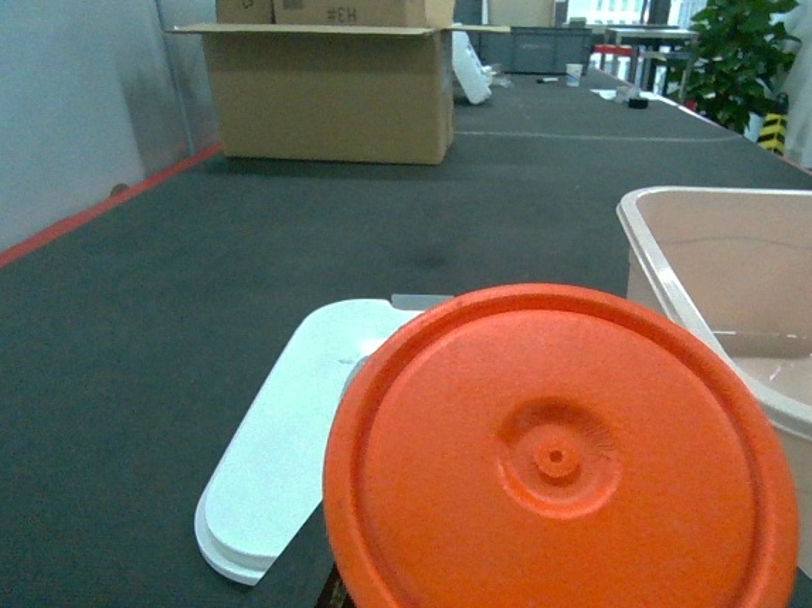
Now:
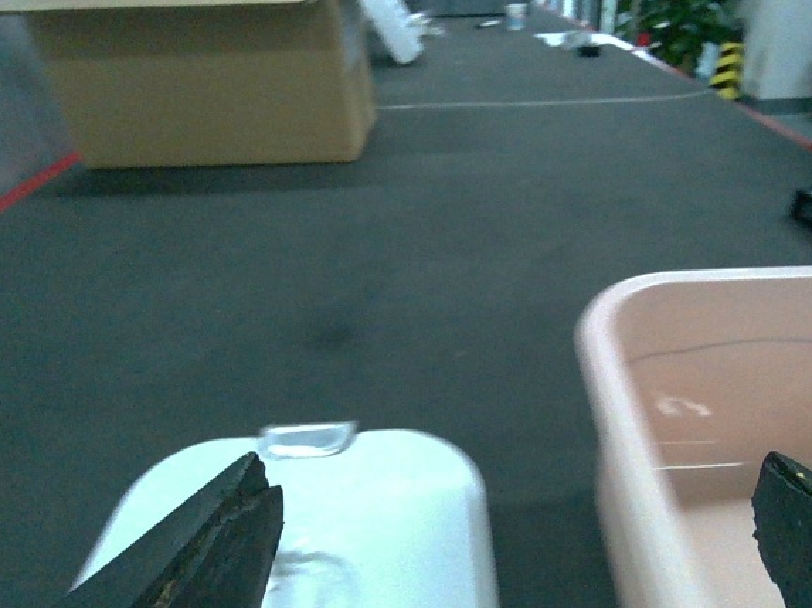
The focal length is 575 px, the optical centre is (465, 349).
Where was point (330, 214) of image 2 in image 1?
[422, 195]
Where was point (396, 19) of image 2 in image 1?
[473, 65]
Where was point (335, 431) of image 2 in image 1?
[442, 298]
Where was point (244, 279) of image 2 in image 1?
[361, 227]
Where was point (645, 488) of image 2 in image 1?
[647, 247]
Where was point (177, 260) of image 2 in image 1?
[308, 213]
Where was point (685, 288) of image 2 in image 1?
[684, 192]
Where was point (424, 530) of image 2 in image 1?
hidden
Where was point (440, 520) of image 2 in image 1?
hidden
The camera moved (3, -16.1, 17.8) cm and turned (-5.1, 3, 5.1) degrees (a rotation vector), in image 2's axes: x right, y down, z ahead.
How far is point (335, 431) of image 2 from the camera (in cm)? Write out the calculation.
Same point in image 1: (442, 298)
Lens distortion: small
With the camera's turn undone = (442, 298) rotated by (5.1, -3, -5.1) degrees = (404, 249)
Parallax in y = 249 - 431 = -182 px
Pixels from centre = 249 - 349 = -100 px
Depth = (focal length * move down - pixels from centre * move ahead) / parallax = (575 * (-16.1) - (-100) * 17.8) / (-182) = (-9257.5 - (-1780)) / (-182) = -7477.5 / (-182) = 41.1 cm
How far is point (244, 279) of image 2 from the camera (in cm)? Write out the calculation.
Same point in image 1: (361, 227)
Lens distortion: small
With the camera's turn undone = (361, 227) rotated by (5.1, -3, -5.1) degrees = (314, 182)
Parallax in y = 182 - 279 = -97 px
Pixels from centre = 182 - 349 = -167 px
Depth = (focal length * move down - pixels from centre * move ahead) / parallax = (575 * (-16.1) - (-167) * 17.8) / (-97) = (-9257.5 - (-2972.6)) / (-97) = -6284.9 / (-97) = 64.8 cm
